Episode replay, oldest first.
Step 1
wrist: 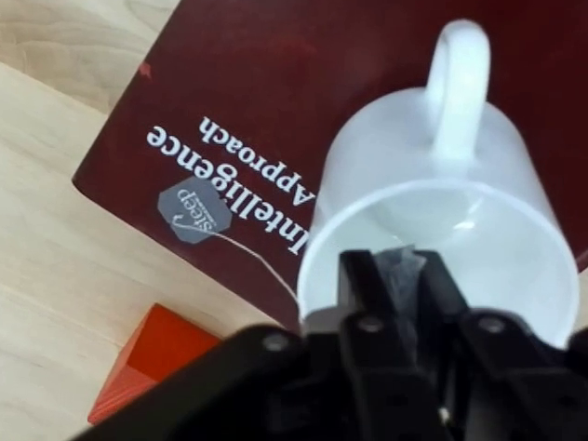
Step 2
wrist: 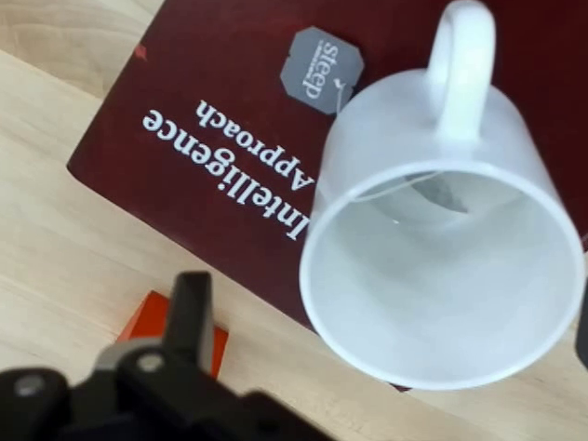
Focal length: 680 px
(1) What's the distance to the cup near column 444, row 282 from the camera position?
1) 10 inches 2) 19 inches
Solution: 1
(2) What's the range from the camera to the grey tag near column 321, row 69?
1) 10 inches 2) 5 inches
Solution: 1
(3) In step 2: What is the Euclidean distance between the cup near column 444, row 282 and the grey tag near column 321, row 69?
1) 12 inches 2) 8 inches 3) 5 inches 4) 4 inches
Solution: 4
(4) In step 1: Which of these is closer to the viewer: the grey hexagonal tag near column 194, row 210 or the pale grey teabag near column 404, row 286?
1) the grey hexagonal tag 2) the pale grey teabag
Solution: 2
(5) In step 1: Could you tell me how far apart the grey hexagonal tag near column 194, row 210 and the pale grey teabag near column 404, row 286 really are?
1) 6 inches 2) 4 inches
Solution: 1
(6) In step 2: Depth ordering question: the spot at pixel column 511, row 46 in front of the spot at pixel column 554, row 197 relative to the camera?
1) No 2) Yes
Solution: 1
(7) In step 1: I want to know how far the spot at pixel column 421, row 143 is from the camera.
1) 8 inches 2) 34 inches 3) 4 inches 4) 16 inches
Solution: 1
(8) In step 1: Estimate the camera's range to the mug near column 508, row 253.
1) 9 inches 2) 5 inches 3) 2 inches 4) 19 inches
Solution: 1
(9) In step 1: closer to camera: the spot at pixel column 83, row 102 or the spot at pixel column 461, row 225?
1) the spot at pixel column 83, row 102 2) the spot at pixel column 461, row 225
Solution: 2
